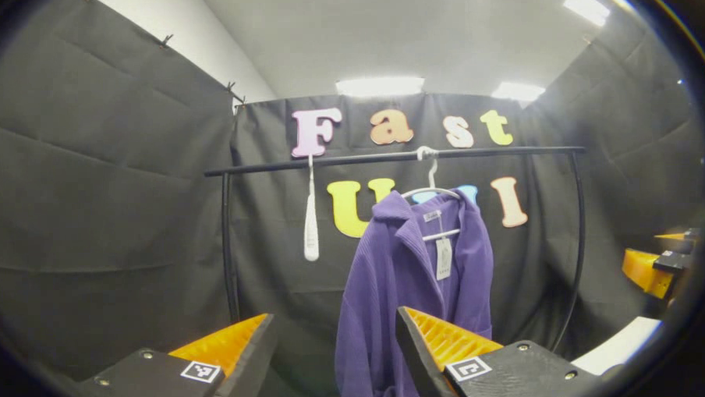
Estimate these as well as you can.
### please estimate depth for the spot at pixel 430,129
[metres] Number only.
1.271

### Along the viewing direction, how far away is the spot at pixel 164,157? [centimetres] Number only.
79.9

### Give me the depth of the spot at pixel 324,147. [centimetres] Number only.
132.5

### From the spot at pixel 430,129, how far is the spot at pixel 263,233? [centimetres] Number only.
106.4

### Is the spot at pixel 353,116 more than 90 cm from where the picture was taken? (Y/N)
Y

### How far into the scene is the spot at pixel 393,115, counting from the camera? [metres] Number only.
1.364

